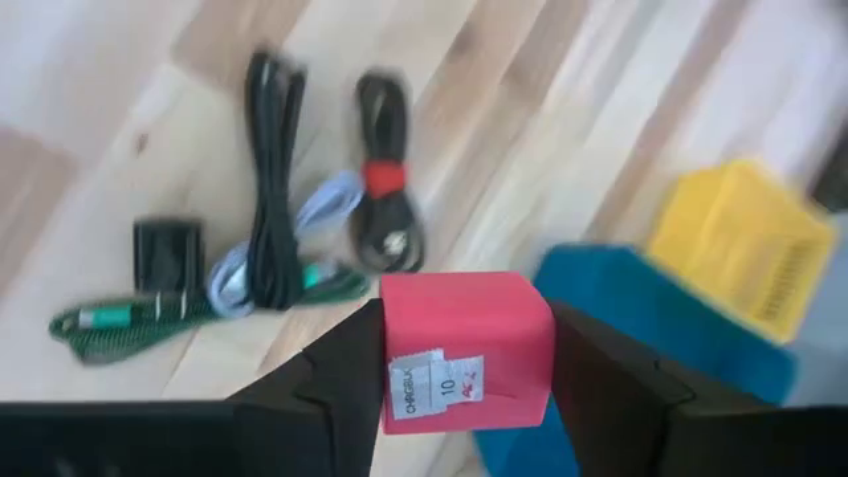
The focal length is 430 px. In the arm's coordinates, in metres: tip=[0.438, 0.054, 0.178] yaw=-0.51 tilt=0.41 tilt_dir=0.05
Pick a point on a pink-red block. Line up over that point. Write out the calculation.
Pink-red block: pixel (464, 350)
Where the gripper would land: (467, 316)
Error right in the image ≈ -0.008 m
Error up in the image ≈ -0.002 m
Image right, in the arm's axes = (cos(yaw), sin(yaw)) = (cos(-0.51), sin(-0.51)) = (0.873, -0.488)
Image up, in the arm's axes = (-sin(yaw), cos(yaw)) = (0.488, 0.873)
Move = error right · image right + error up · image up = -0.008 · (0.873, -0.488) + (-0.002) · (0.488, 0.873) = (-0.008, 0.002) m
New position = tip + move = (0.438, 0.054) + (-0.008, 0.002) = (0.430, 0.056) m
Distance to move = √((-0.008)² + 0.002²) = 0.008 m
Already lined up (within 0.02 m)? 0.008 < 0.02, so yes
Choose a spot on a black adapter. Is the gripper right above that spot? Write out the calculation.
Black adapter: pixel (167, 256)
Where the gripper would land: (467, 316)
Error right in the image ≈ -0.099 m
Error up in the image ≈ -0.006 m (measured in the arm's xy plane; from this camera angle, the point appears above the landing spot)
Image right, in the arm's axes = (cos(yaw), sin(yaw)) = (cos(-0.51), sin(-0.51)) = (0.873, -0.488)
Image up, in the arm's axes = (-sin(yaw), cos(yaw)) = (0.488, 0.873)
Move = error right · image right + error up · image up = -0.099 · (0.873, -0.488) + (-0.006) · (0.488, 0.873) = (-0.089, 0.043) m
New position = tip + move = (0.438, 0.054) + (-0.089, 0.043) = (0.349, 0.097) m
Distance to move = √((-0.089)² + 0.043²) = 0.099 m
Lined up (within 0.02 m)? 0.099 ≥ 0.02, so no
